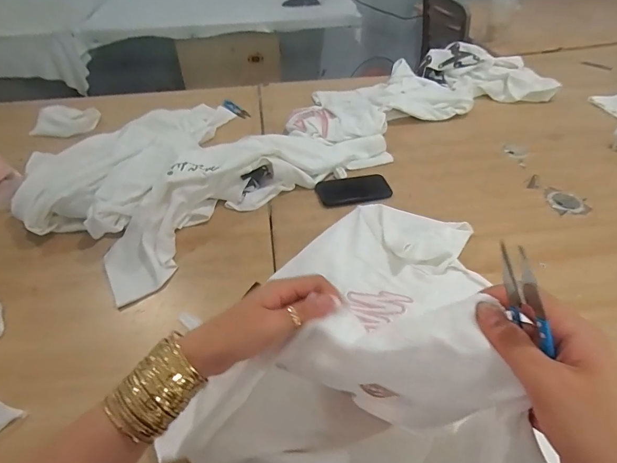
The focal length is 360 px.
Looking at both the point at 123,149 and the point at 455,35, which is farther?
the point at 455,35

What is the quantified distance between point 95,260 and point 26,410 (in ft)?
0.86

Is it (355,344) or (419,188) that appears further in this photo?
(419,188)

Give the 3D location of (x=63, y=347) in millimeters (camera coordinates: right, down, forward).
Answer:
(-376, 179, 559)

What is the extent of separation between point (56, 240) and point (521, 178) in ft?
3.11

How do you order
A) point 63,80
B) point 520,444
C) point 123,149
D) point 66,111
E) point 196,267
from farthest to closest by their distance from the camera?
point 63,80 → point 66,111 → point 123,149 → point 196,267 → point 520,444

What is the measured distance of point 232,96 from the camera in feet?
3.73

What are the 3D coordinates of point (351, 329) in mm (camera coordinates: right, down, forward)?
(32, 72, 265)

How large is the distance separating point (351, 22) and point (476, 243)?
1.44 m

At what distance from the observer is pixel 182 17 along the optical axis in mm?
1746

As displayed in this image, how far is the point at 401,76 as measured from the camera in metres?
1.13

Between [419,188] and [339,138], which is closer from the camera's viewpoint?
[419,188]

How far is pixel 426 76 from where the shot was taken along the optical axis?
1.13 meters

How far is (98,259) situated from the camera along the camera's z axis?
0.67 m

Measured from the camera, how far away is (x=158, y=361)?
28.4 cm

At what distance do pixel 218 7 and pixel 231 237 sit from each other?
1.55 m

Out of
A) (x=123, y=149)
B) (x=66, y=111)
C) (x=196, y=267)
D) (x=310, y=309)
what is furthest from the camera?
(x=66, y=111)

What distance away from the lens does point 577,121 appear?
0.96m

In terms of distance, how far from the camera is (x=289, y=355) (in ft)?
1.03

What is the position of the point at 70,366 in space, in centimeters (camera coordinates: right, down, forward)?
(-35.1, 20.0, 53.7)

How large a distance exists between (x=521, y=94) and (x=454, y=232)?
66.2 cm

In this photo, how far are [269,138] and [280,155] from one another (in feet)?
0.21

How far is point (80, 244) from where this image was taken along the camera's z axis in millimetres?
690
